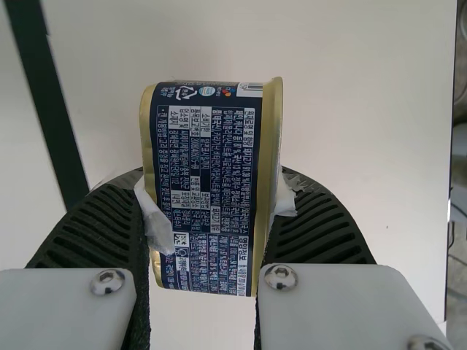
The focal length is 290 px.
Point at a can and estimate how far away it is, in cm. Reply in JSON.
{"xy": [211, 133], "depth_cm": 9.7}
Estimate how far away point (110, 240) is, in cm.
8.0
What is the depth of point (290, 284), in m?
0.061
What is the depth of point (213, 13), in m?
0.192
